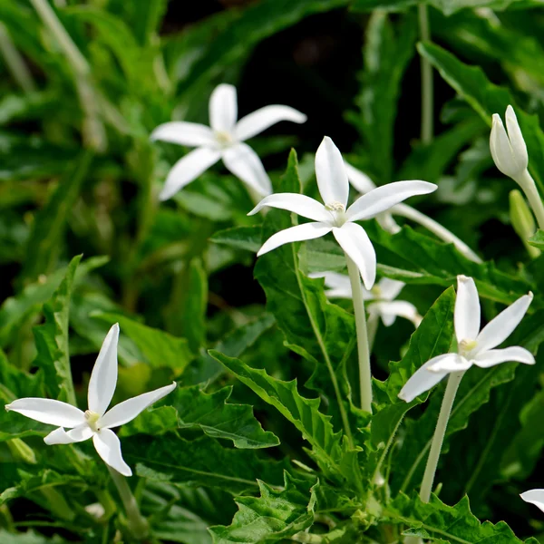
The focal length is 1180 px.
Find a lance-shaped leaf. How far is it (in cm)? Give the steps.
Pixel: (200, 463)
Endpoints: (122, 451), (282, 476)
Apparent span = √((282 - 122)² + (476 - 451)²) = 162 px
True span ≈ 7.3 cm
Distance from the camera = focal length × true span / apparent span = 1180 × 7.3 / 162 = 53.2 cm
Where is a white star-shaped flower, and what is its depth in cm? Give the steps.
Pixel: (338, 210)
Endpoints: (247, 214), (436, 187)
Apparent span = √((436 - 247)² + (214 - 187)²) = 191 px
True span ≈ 8.0 cm
Distance from the camera = focal length × true span / apparent span = 1180 × 8.0 / 191 = 49.4 cm
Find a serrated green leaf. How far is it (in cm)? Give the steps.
Pixel: (206, 418)
Endpoints: (124, 425), (278, 440)
Apparent span = √((278 - 124)² + (440 - 425)²) = 155 px
True span ≈ 6.7 cm
Distance from the camera = focal length × true span / apparent span = 1180 × 6.7 / 155 = 51.0 cm
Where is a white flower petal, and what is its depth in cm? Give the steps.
Pixel: (104, 374)
Endpoints: (96, 412), (116, 323)
Apparent span = √((116 - 96)² + (412 - 323)²) = 91 px
True span ≈ 3.8 cm
Distance from the camera = focal length × true span / apparent span = 1180 × 3.8 / 91 = 49.3 cm
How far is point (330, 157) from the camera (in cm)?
51.4
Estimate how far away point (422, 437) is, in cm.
54.5
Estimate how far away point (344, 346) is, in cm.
53.2
